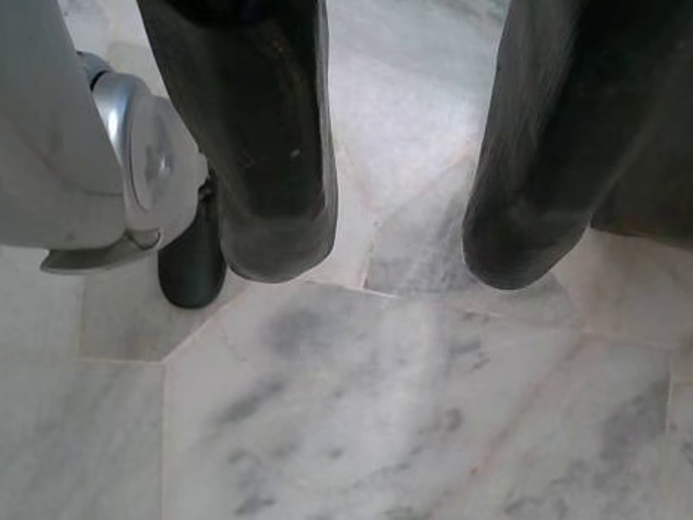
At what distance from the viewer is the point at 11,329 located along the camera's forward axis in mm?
582

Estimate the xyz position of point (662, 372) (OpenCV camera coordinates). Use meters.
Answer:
(0.355, 0.126, 0.645)

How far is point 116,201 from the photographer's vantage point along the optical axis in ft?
0.817

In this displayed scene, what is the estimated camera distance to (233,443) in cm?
58.9

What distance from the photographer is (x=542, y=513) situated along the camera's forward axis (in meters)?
0.611

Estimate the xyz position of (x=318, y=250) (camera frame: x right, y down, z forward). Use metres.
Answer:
(-0.005, -0.002, 0.097)

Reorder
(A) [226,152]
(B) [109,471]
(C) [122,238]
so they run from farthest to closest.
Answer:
(B) [109,471], (C) [122,238], (A) [226,152]

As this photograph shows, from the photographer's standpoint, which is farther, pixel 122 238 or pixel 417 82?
pixel 417 82

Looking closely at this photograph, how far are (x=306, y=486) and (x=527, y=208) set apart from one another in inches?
22.47

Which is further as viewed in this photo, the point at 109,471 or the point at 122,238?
the point at 109,471

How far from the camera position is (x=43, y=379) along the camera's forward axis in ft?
1.902

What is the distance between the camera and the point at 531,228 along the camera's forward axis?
0.262 ft

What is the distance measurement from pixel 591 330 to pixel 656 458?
15.7 centimetres

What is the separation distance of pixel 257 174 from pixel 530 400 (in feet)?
2.020

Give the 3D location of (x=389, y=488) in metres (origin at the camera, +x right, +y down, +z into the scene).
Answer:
(0.045, 0.236, 0.598)

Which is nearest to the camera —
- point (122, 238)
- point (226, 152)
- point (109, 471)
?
point (226, 152)

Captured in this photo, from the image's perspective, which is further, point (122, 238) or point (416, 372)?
point (416, 372)

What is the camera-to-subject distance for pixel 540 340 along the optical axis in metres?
0.633

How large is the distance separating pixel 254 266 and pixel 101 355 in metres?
0.555

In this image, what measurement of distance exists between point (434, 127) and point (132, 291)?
366 millimetres

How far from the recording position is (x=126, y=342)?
0.590m

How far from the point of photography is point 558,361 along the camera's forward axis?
2.075 feet

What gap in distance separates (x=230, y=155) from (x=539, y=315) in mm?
618
